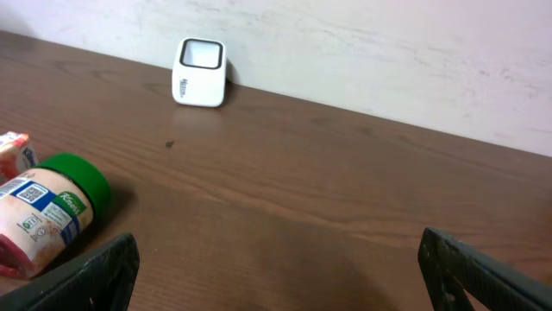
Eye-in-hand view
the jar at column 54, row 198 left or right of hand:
left
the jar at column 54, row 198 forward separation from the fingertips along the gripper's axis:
0.105 m
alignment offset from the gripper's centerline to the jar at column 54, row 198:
0.167 m to the left and 0.046 m down
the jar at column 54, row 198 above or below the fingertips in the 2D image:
above
